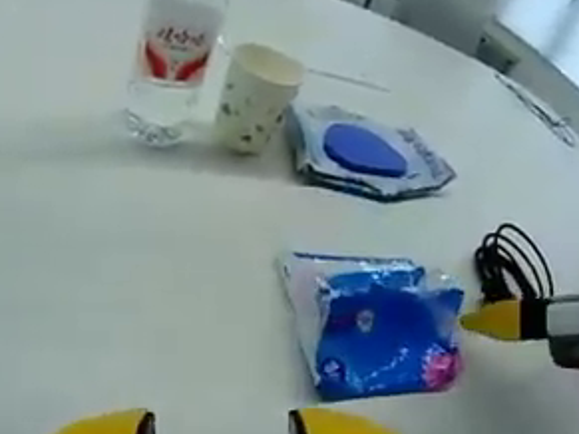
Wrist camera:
How much more distant than the spot at (319, 397) is the spot at (321, 277)? Round it.
Answer:
approximately 0.04 m
Is the spot at (78, 118) nearer the camera than the spot at (430, 14) is? Write 1 for yes and 0 for no.
Answer:
1
Which one is farther, camera-wise: the spot at (134, 263) or the spot at (530, 419)?
Answer:
the spot at (530, 419)
